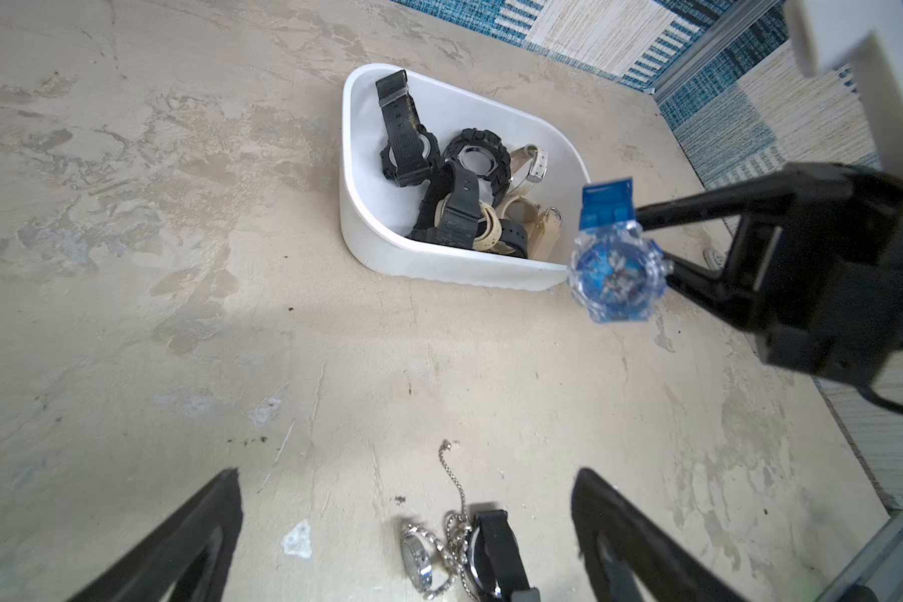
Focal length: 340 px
Q: How far off is the white tub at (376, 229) from the fingertips in each gripper direction (centimeters)?
A: left 2.0 / up 2.7 / forward 13.9
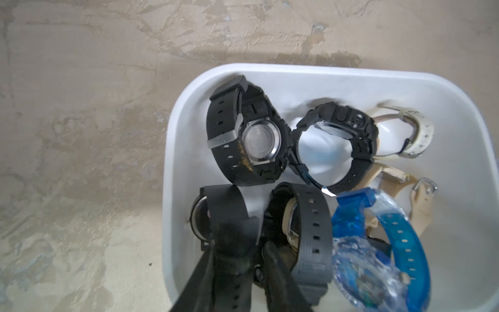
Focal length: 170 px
Q: How far off is the black watch at (333, 117) from the fingertips in each gripper direction (centimeters)?
A: right 7.7 / up 4.6 / forward 7.8
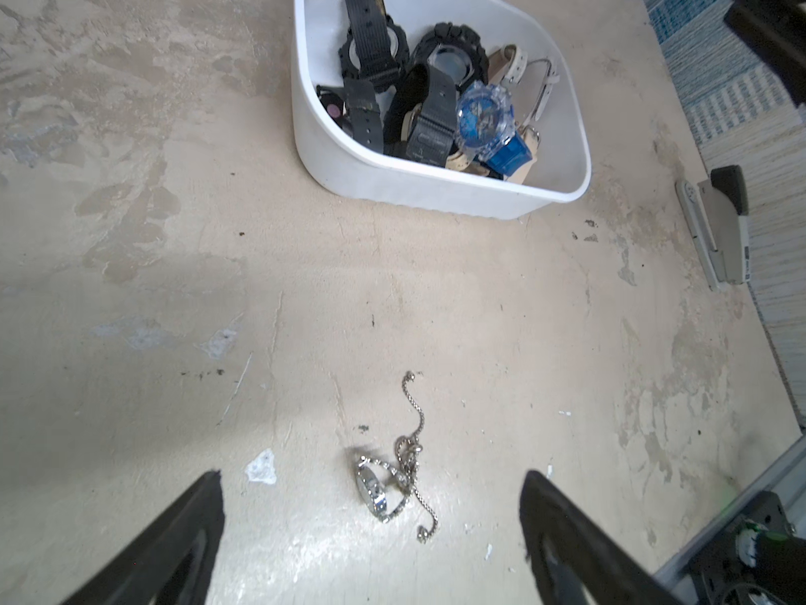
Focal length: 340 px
Q: How far off is the white tub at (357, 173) from the fingertips in each gripper direction (centimeters)?
A: left 0.9 / up 5.7 / forward 14.7
